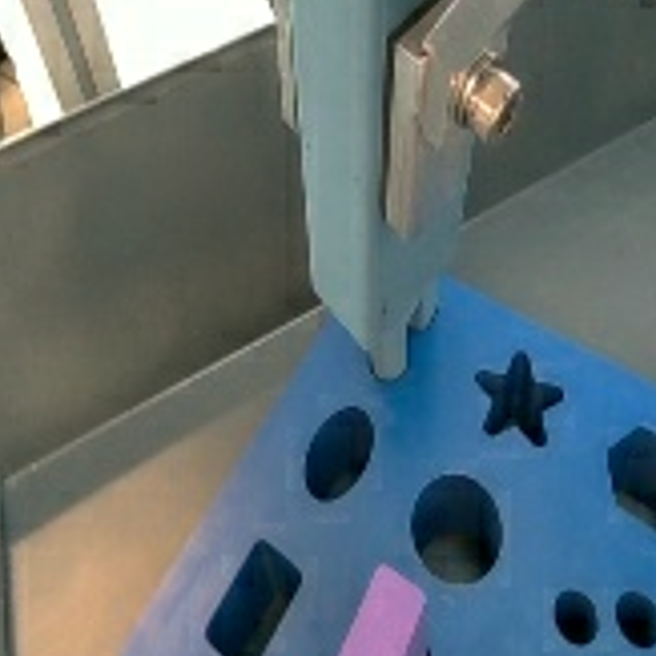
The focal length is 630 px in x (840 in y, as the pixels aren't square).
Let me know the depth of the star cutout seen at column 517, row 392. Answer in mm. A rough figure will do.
361

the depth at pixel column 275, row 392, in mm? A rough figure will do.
417

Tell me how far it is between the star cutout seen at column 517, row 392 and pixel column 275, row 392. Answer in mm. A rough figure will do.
153

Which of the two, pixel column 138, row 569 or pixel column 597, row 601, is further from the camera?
pixel column 138, row 569

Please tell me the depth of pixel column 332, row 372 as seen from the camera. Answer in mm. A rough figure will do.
357

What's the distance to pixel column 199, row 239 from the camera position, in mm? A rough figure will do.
399

